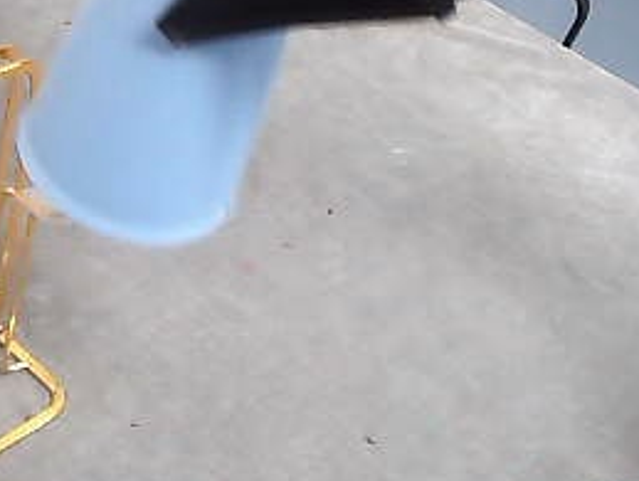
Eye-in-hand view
Input: If you measured from the camera, how much farther would the spot at pixel (223,228) be than the spot at pixel (65,60)?
(a) 33.8 centimeters (b) 19.5 centimeters
Output: a
Input: Is the spot at pixel (534,284) at less than 120 centimeters from the camera?
(a) No (b) Yes
Output: b
Input: Checking: how far is the spot at pixel (317,358) from my camera right now?
(a) 64.2 centimeters (b) 119.8 centimeters (c) 34.4 centimeters (d) 223.4 centimeters
Output: a
